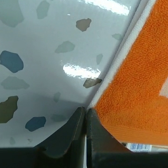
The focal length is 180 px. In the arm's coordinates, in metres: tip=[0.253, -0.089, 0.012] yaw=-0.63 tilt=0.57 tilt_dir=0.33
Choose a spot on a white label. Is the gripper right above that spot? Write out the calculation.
White label: pixel (138, 147)
Where the gripper would land: (85, 111)
Offset right in the image ≈ 0.054 m
Offset up in the image ≈ -0.051 m
Image right, in the arm's axes = (cos(yaw), sin(yaw)) = (cos(-0.63), sin(-0.63)) = (0.808, -0.589)
Image up, in the arm's axes = (-sin(yaw), cos(yaw)) = (0.589, 0.808)
Move = offset right × image right + offset up × image up = 0.054 × (0.808, -0.589) + (-0.051) × (0.589, 0.808) = (0.014, -0.073) m
Target = tip + move = (0.253, -0.089) + (0.014, -0.073) = (0.267, -0.162) m
Length of the move = √(0.014² + (-0.073)²) = 0.074 m
Lined up (within 0.02 m)? 0.074 ≥ 0.02, so no
